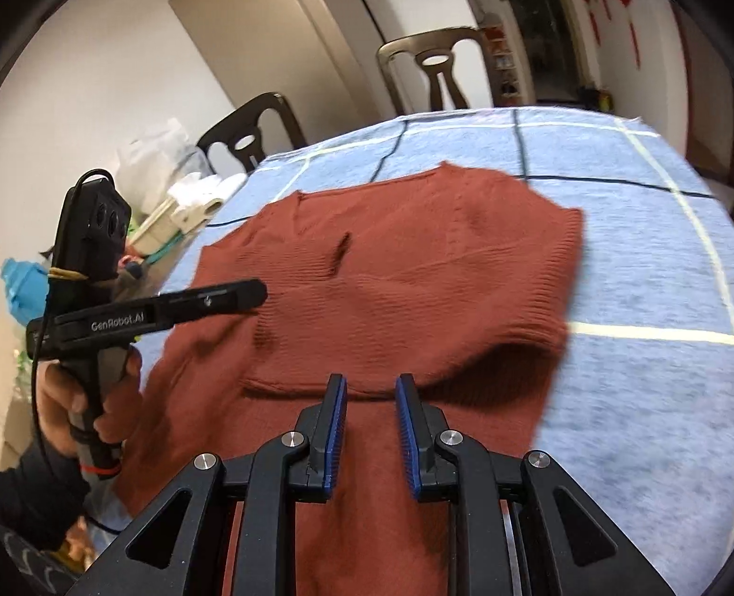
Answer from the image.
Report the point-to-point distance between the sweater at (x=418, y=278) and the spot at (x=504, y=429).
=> 10.2 centimetres
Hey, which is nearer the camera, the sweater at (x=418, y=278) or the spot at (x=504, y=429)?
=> the spot at (x=504, y=429)
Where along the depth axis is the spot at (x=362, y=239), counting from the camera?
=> 22.9 centimetres
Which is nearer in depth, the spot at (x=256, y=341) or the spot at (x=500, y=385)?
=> the spot at (x=500, y=385)
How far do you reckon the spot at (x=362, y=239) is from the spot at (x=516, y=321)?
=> 14.3 centimetres
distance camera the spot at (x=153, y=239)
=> 55.2 centimetres
